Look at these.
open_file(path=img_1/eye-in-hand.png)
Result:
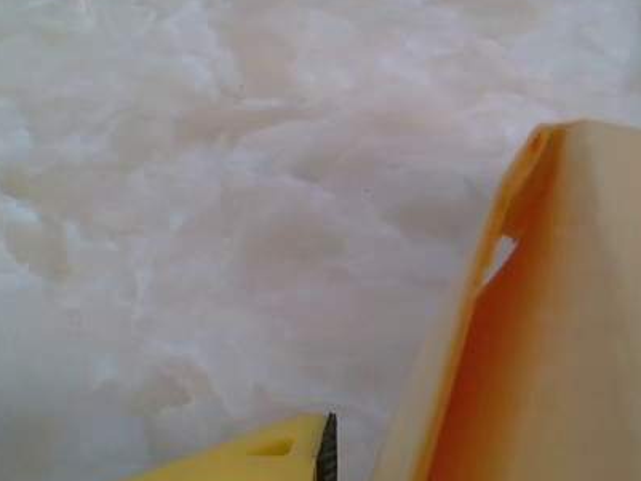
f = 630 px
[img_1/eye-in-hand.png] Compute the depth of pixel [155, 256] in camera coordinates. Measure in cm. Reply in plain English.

About 19.0 cm from the camera.

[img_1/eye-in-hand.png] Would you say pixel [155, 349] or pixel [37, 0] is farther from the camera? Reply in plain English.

Pixel [37, 0] is further.

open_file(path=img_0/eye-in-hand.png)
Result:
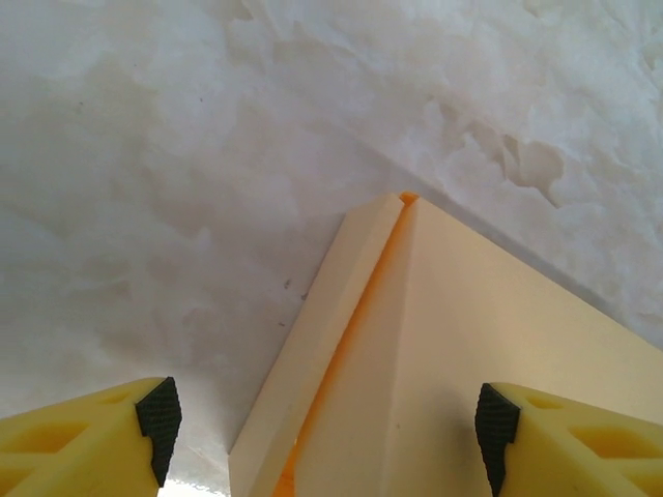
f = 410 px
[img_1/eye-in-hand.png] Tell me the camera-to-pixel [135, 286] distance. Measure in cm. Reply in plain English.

I'd say 18.4 cm.

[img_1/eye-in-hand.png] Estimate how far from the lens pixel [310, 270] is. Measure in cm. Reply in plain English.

Close to 18.3 cm.

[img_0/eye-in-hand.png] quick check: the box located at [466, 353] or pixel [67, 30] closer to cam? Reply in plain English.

Should be the box located at [466, 353].

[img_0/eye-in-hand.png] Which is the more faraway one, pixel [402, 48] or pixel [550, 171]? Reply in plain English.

The more distant is pixel [550, 171].

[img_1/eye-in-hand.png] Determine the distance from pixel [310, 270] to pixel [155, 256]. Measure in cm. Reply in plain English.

approx 4.7 cm

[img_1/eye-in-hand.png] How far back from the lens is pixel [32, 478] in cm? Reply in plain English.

Roughly 15.5 cm from the viewpoint.

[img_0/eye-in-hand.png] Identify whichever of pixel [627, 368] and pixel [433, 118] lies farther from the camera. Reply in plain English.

Pixel [433, 118] is the farther one.

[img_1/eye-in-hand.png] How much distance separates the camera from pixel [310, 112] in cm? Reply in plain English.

Roughly 22.1 cm.

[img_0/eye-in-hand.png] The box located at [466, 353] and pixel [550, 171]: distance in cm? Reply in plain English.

Approximately 13.8 cm.

